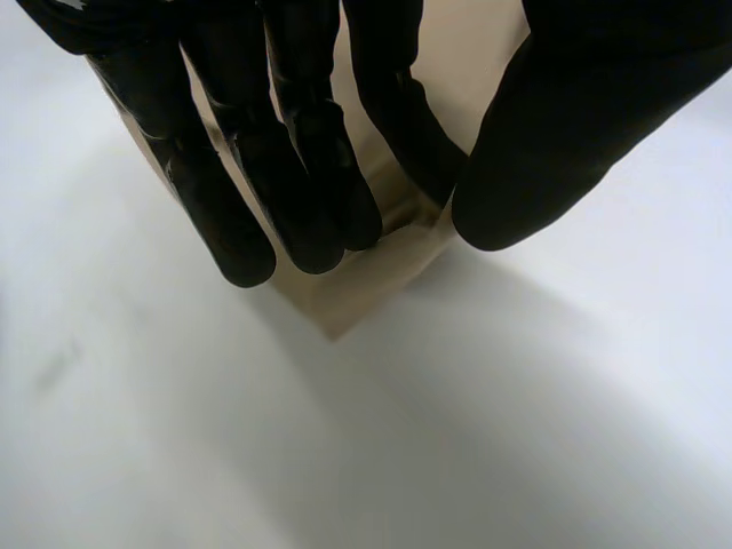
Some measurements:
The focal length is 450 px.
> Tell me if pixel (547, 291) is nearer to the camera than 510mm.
Yes
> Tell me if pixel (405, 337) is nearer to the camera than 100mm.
No
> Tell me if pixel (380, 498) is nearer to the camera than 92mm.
No
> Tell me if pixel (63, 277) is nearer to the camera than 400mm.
Yes
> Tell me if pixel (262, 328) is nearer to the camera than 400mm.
Yes
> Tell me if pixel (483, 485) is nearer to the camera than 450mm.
Yes
